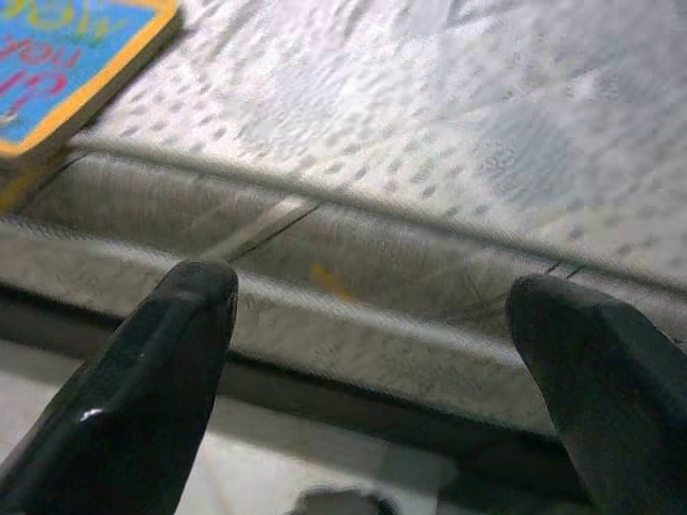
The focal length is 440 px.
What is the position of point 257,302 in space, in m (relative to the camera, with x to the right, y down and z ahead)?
(-0.063, 0.030, 0.302)

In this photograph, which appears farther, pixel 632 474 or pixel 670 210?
pixel 670 210

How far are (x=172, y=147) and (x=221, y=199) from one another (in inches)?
1.90

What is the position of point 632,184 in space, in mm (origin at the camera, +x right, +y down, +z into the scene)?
(182, -48, 279)

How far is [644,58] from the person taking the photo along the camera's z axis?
0.364 m

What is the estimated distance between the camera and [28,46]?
29.6 cm

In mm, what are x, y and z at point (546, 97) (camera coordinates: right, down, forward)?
(148, -121, 324)

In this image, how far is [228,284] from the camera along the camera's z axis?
0.090 m

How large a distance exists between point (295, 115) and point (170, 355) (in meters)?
0.258

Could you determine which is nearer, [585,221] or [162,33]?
[585,221]

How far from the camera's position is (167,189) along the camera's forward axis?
0.267 metres

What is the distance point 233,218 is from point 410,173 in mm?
113

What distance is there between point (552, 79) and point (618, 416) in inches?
13.31

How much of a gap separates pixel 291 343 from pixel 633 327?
303mm

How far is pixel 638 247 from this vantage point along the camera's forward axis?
25.0 cm

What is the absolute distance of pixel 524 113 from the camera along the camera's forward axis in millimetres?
312

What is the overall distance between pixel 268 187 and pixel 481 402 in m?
0.245

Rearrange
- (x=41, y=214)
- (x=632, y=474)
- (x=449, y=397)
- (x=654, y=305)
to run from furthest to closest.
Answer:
(x=449, y=397) → (x=41, y=214) → (x=654, y=305) → (x=632, y=474)

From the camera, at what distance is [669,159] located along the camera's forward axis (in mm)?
294

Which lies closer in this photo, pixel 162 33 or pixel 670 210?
pixel 670 210

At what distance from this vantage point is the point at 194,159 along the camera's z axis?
26.7 centimetres

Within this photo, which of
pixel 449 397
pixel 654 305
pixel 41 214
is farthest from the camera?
pixel 449 397

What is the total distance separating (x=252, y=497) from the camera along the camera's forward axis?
53.2 cm
